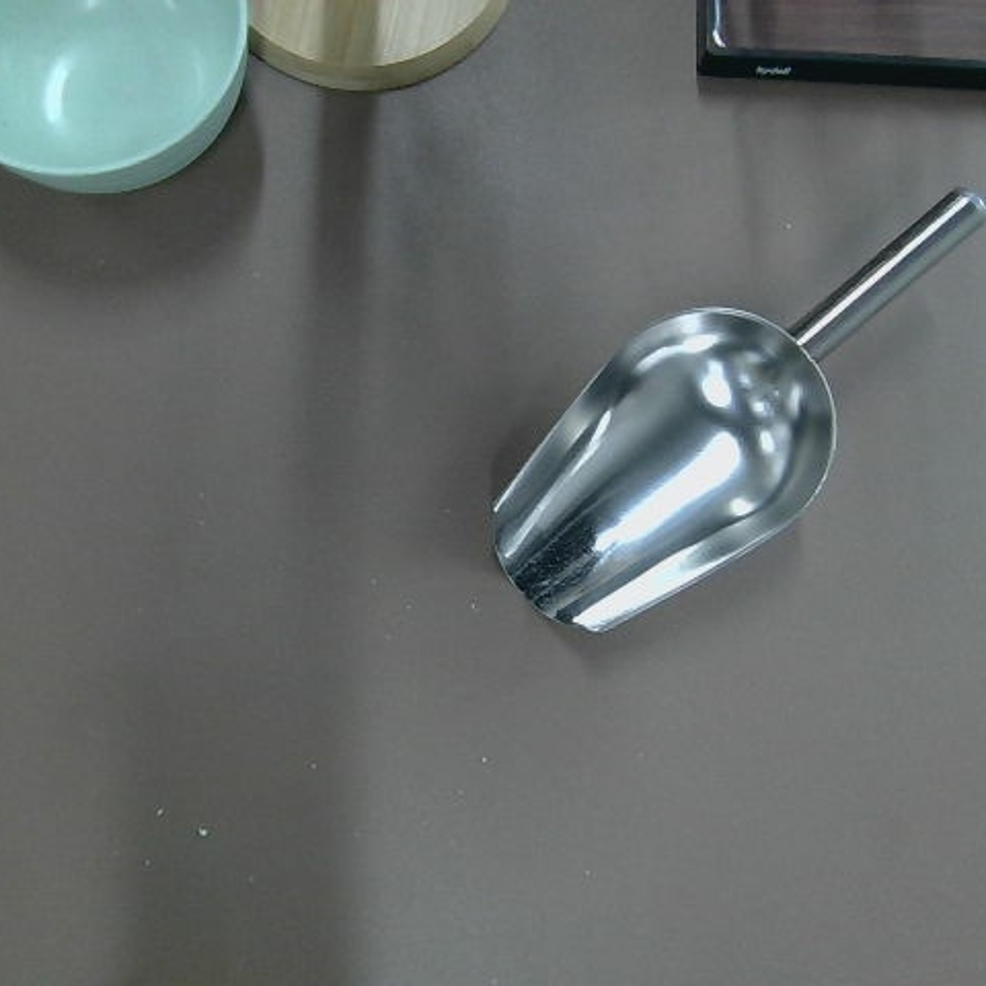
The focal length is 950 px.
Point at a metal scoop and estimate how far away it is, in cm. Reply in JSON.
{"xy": [693, 450], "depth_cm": 39.4}
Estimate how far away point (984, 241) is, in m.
0.437
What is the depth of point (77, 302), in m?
0.422
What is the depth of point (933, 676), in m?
0.404
